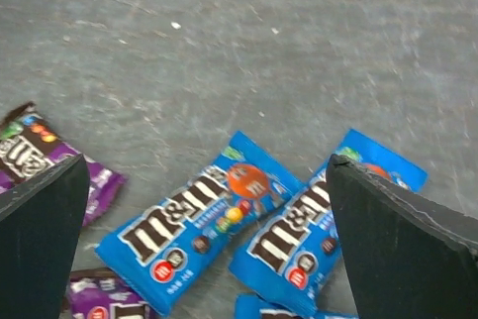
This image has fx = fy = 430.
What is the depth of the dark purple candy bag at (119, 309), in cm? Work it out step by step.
True size ≈ 4.9 cm
Edges: (71, 313), (150, 308)
Apparent size = sqrt((150 - 71)^2 + (313 - 308)^2) = 79 px
Distance = focal length * true size / apparent size = 430 * 4.9 / 79 = 26.7 cm
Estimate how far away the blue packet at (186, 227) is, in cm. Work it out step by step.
True size ≈ 13.1 cm
Edges: (128, 284), (265, 152)
Apparent size = sqrt((265 - 128)^2 + (284 - 152)^2) = 190 px
Distance = focal length * true size / apparent size = 430 * 13.1 / 190 = 29.6 cm
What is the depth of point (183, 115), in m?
0.362
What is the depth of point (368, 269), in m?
0.111
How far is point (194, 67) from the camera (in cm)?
39.0
